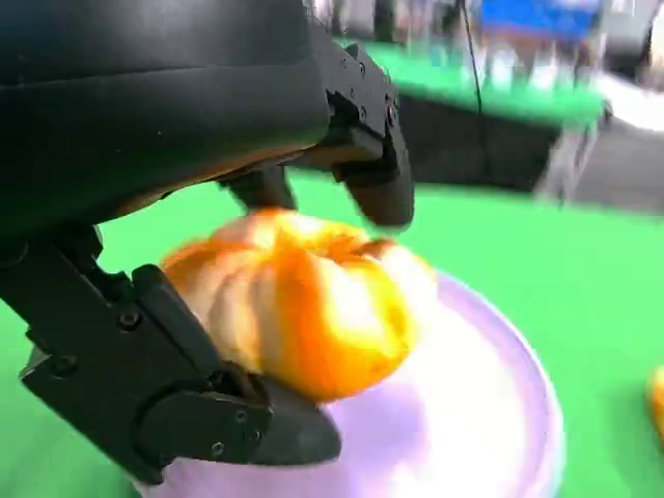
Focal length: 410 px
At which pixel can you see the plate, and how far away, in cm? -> (488, 414), 18.9 centimeters
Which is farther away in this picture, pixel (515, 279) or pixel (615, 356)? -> Pixel (515, 279) is deeper.
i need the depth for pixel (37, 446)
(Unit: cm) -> 16.0 centimeters, roughly.
